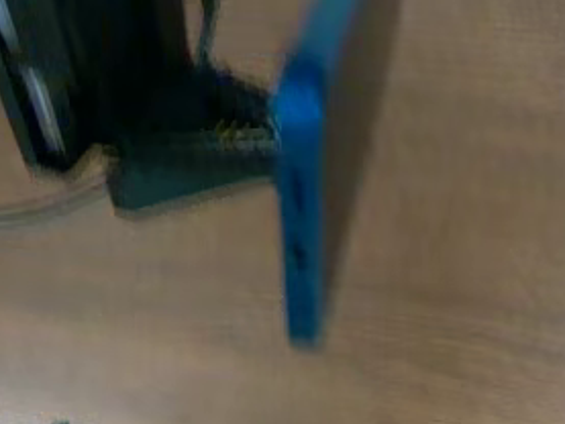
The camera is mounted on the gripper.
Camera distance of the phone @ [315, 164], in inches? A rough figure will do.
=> It's roughly 5 in from the lens.
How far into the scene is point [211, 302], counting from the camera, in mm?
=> Depth: 402 mm.
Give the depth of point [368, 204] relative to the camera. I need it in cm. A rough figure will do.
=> I'd say 39 cm.
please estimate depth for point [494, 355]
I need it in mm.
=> Around 357 mm.
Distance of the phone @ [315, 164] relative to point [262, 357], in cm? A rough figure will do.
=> Somewhere around 29 cm.
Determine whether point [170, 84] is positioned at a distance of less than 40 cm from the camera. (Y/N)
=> Y
